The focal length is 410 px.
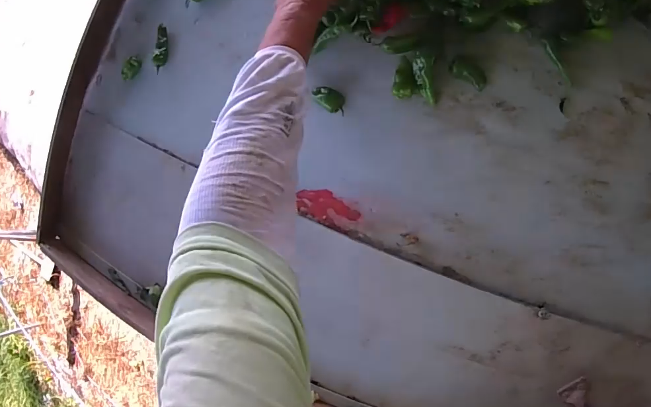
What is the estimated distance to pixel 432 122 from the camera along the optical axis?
41.9 centimetres

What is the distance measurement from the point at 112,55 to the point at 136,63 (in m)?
0.086

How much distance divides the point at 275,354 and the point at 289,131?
16.8 cm

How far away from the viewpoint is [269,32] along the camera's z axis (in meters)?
0.338

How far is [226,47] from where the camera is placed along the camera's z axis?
0.485 meters

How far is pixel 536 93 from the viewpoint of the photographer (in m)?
0.385

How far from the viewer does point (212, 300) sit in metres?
0.225

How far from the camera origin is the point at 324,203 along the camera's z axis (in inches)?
18.20

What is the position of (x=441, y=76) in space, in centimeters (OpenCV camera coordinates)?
(12.2, -13.9, 41.2)

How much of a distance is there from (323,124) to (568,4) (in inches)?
12.15

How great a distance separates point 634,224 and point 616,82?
0.555 feet

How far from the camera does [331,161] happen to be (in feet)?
1.497

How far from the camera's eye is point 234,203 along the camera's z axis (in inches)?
10.70

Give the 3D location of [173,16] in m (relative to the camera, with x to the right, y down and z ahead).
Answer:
(-0.231, -0.255, 0.507)

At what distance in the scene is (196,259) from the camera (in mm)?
245

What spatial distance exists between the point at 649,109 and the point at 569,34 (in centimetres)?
13.1

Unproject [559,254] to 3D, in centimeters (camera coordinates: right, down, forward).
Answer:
(25.3, 5.8, 38.7)
